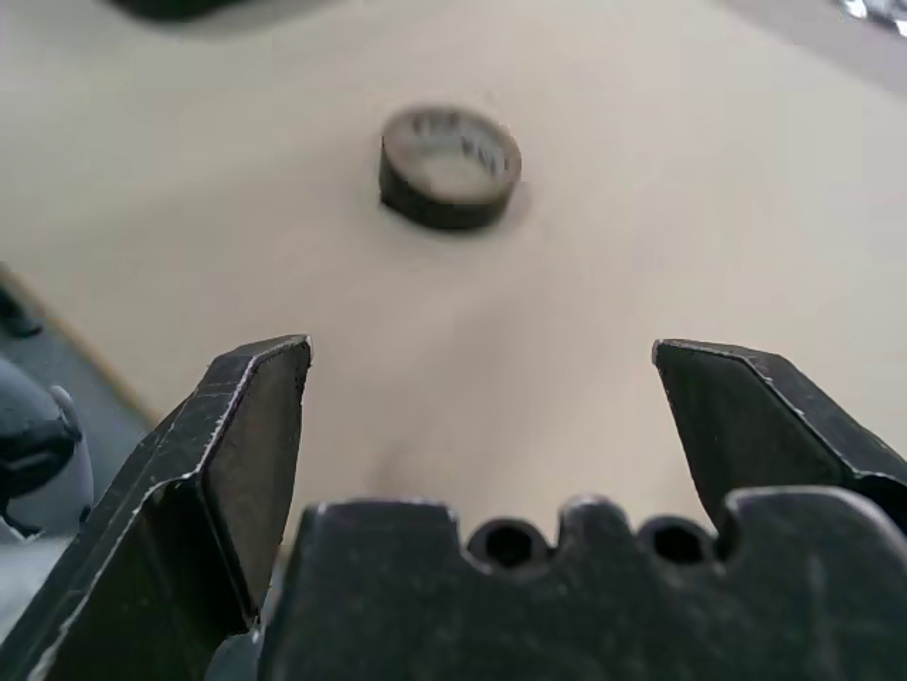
Input: I'm about to grab the tape roll. How wide is it? Roughly is fine.
Output: around 0.05 m
Input: For this image, determine the depth of the tape roll. Roughly is fine.
Output: around 0.20 m
